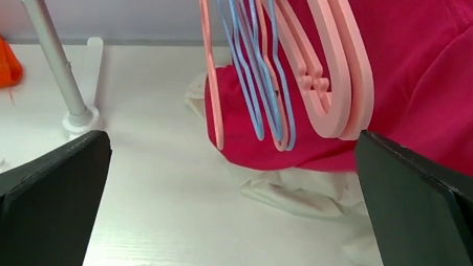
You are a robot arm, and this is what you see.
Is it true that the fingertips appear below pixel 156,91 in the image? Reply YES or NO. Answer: YES.
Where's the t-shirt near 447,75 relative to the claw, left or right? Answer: right
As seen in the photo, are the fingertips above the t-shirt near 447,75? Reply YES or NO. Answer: NO.
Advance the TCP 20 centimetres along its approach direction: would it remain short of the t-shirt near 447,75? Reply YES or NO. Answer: NO.
